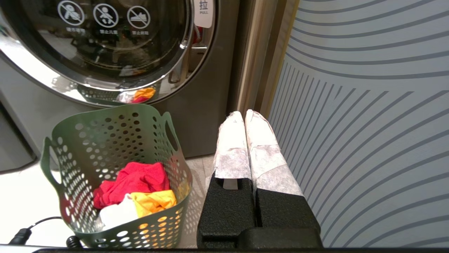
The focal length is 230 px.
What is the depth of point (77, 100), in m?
0.651
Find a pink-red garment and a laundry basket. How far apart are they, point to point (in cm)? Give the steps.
Pink-red garment: pixel (142, 177), depth: about 66.8 cm
Laundry basket: pixel (105, 138), depth: about 70.9 cm
Gap across the image: about 17.6 cm
Depth gap = 70.9 - 66.8 = 4.1 cm
Straight-line distance = sqrt(gap across the image^2 + depth gap^2) = sqrt(17.6^2 + 4.1^2) = 18.1 cm
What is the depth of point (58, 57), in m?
0.575
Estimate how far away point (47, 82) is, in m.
0.600
